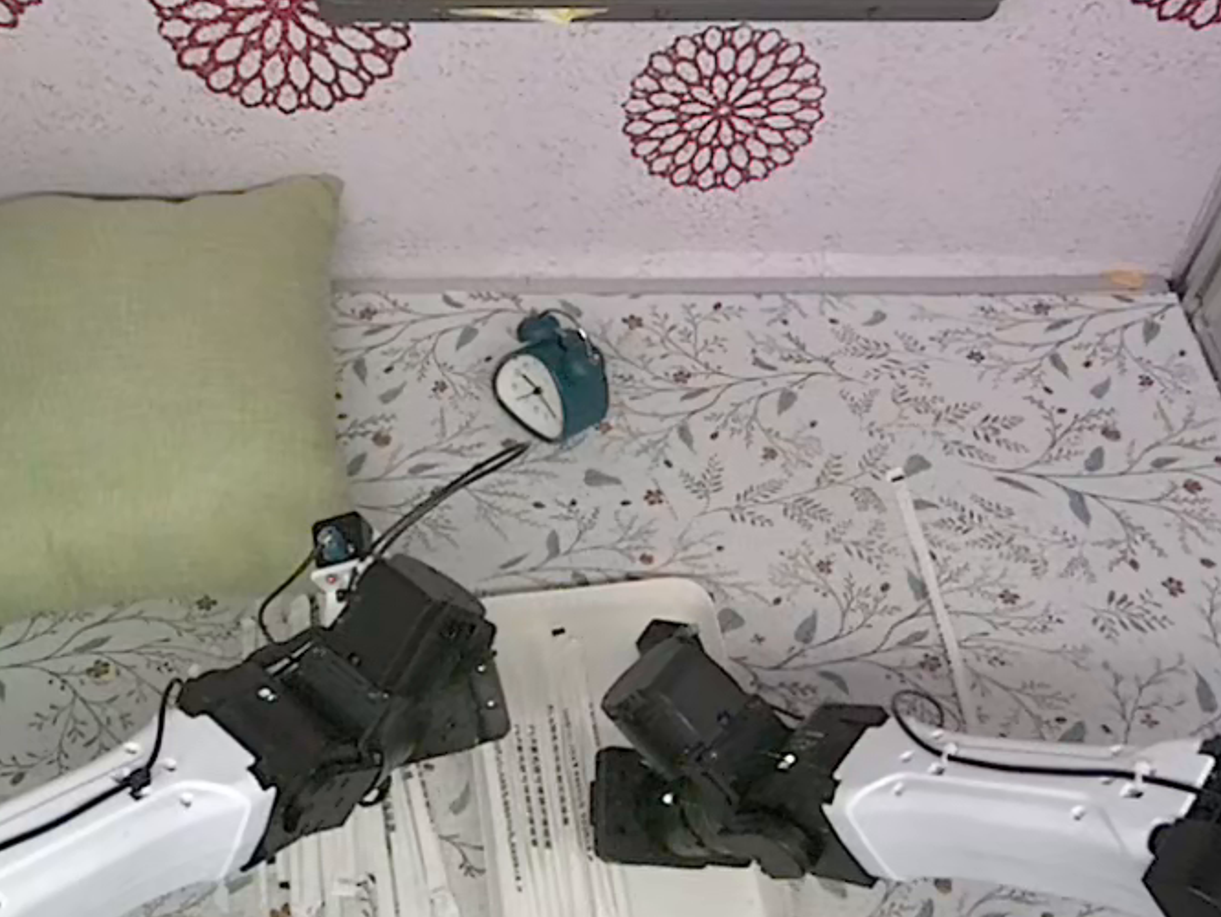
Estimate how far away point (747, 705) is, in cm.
72.2
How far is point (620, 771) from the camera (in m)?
0.821
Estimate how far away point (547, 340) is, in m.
1.093
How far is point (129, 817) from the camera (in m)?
0.537
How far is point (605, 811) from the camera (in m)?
0.810
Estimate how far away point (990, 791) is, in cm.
57.2
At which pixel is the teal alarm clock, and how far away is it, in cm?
(554, 376), 108.3 cm
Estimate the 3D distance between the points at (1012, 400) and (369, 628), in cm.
72.1
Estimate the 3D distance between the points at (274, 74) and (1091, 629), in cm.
77.3
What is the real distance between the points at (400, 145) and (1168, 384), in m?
0.692
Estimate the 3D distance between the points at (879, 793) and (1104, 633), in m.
0.493
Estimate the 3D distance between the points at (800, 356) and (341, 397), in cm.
40.1
